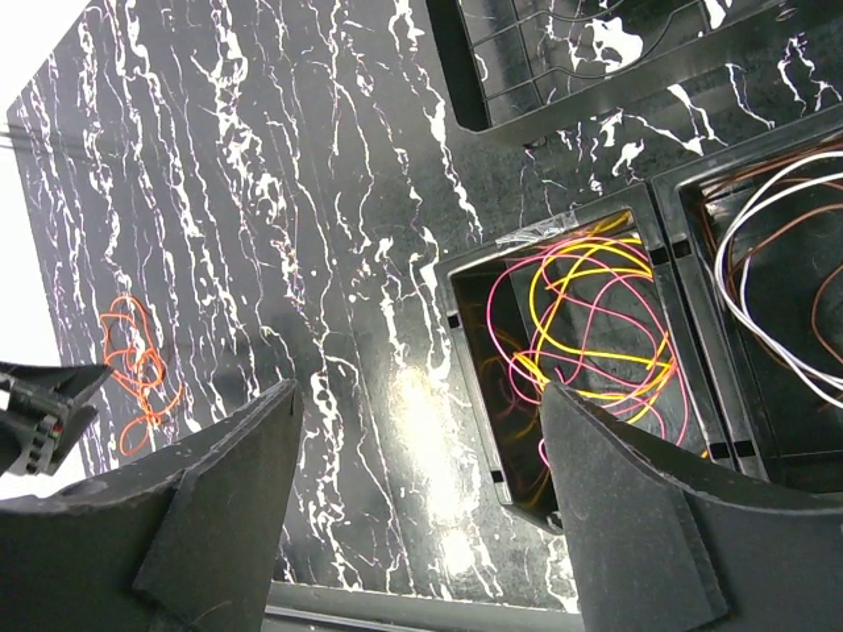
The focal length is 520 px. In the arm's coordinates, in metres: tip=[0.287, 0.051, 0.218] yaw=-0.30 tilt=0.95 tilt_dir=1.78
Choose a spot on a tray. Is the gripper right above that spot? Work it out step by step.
Tray: at (469, 382)
Where the gripper would land: (608, 330)
Offset right in the picture ≈ -0.056 m
Offset up in the picture ≈ -0.026 m
Picture right, in the arm's axes = (cos(yaw), sin(yaw)) = (cos(-0.30), sin(-0.30)) = (0.955, -0.296)
Picture up, in the arm's axes = (-sin(yaw), cos(yaw)) = (0.296, 0.955)
Move = offset right × picture right + offset up × picture up = -0.056 × (0.955, -0.296) + (-0.026) × (0.296, 0.955) = (-0.061, -0.008) m
Target = tip + move = (0.287, 0.051) + (-0.061, -0.008) = (0.226, 0.043) m
Distance to move = √((-0.061)² + (-0.008)²) = 0.062 m
Lined up (within 0.02 m)? 0.062 ≥ 0.02, so no
